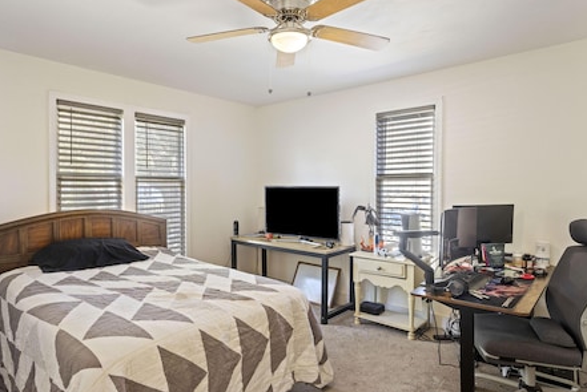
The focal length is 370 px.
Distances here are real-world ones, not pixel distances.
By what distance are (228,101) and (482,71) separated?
295 centimetres

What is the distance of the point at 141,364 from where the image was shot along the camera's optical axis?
1.62 meters

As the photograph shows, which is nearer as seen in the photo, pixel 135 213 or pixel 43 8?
pixel 43 8

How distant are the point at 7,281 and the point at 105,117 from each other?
1.83 meters

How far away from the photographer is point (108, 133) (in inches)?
148

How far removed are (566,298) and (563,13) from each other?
185 centimetres

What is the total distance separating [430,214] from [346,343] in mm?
1520

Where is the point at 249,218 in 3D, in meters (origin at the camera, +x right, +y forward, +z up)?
(-0.64, 5.29, -0.32)

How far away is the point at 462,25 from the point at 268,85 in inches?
82.1

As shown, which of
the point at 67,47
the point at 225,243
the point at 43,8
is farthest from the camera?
the point at 225,243

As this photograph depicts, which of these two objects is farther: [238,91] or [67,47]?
[238,91]

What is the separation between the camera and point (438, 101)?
3753 mm

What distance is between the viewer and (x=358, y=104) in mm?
4299

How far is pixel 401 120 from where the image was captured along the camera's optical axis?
159 inches

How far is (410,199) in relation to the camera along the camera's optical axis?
13.1 ft

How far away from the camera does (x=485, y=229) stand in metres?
3.13

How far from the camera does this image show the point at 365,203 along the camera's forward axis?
4.25 metres

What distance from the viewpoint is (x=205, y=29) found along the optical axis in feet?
8.87

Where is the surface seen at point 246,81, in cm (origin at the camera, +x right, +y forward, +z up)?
(-52, 405, 124)

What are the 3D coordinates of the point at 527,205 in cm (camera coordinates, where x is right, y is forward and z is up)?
(198, 331, -8)

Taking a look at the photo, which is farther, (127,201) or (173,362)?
(127,201)

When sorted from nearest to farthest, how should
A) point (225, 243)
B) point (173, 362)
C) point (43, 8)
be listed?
point (173, 362)
point (43, 8)
point (225, 243)

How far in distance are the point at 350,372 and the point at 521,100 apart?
268 cm
